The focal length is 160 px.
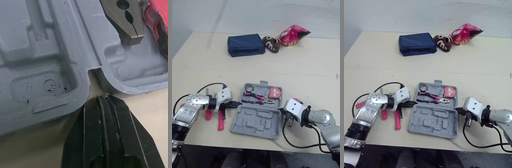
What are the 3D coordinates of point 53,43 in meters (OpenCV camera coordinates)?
(-0.018, -0.024, 0.100)

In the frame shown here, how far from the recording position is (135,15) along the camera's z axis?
0.362ft

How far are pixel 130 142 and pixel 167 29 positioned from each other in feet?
0.274

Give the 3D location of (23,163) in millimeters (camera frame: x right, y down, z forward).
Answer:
(-32, 42, 89)

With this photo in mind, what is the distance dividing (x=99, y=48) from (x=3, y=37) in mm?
55

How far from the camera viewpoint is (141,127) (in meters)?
0.069

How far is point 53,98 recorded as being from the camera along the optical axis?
81 millimetres

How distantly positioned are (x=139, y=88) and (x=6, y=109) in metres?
0.072

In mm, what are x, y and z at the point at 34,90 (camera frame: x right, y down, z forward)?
(-28, 4, 95)

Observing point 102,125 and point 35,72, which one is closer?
point 102,125

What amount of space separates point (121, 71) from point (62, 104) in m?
0.047

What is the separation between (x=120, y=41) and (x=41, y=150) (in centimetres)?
7.9

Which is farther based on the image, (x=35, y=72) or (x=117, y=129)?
(x=35, y=72)

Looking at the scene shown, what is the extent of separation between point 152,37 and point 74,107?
81 mm

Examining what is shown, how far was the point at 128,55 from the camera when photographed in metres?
0.110

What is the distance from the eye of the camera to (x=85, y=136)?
64mm

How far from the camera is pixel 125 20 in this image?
0.109 meters

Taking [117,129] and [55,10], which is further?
[55,10]

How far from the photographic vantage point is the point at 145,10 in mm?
121

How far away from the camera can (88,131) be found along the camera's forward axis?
0.067m

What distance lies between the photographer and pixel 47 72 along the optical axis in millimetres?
98
